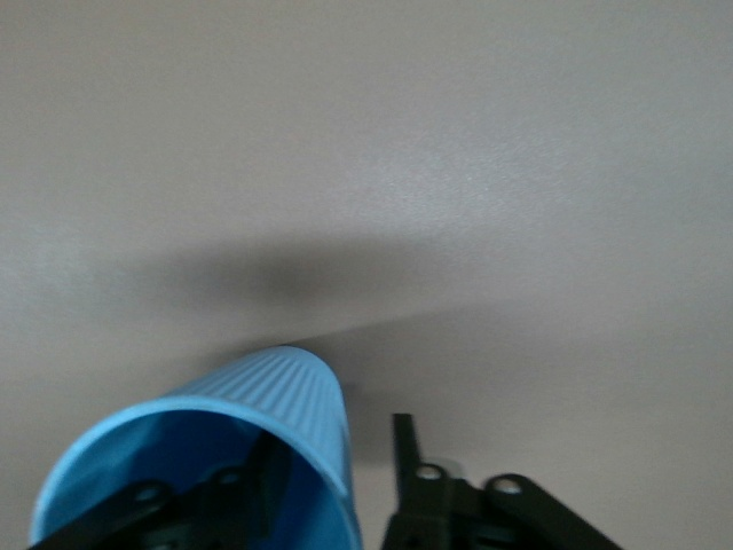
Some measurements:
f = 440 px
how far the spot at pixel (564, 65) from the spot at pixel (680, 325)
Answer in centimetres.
~13.3cm
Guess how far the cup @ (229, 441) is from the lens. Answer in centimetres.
Roughly 21.3cm.
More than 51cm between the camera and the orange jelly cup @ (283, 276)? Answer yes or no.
This image doesn't seem to have an orange jelly cup in it.
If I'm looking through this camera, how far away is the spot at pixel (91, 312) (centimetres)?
Around 21.5cm.
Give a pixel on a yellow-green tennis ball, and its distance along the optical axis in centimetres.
I don't see any yellow-green tennis ball in this image.
